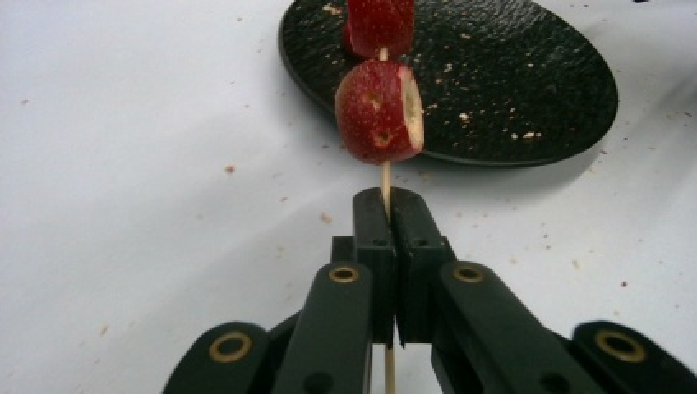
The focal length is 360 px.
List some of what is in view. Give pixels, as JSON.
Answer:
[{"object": "thin wooden skewer", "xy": [385, 176]}]

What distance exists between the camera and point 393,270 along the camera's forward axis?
7.9 cm

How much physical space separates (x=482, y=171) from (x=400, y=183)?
0.155 ft

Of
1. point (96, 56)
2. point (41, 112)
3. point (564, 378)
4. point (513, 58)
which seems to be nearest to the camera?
point (564, 378)

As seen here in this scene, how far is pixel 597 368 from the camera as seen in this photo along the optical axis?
53 mm

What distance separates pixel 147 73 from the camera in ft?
0.703

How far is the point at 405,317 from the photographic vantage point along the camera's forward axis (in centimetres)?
7.8

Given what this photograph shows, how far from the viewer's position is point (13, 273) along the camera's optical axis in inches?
5.37

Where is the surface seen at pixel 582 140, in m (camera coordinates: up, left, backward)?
(0.029, -0.119, -0.180)

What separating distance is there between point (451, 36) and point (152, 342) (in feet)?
0.841

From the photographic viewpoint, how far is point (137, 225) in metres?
0.153

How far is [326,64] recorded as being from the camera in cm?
21.0

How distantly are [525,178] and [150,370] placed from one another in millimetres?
191

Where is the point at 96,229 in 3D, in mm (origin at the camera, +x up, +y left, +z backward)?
(-14, 107, -151)

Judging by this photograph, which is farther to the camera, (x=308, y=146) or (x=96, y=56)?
(x=96, y=56)

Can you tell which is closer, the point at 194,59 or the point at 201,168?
the point at 201,168

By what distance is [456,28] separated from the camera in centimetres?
26.2
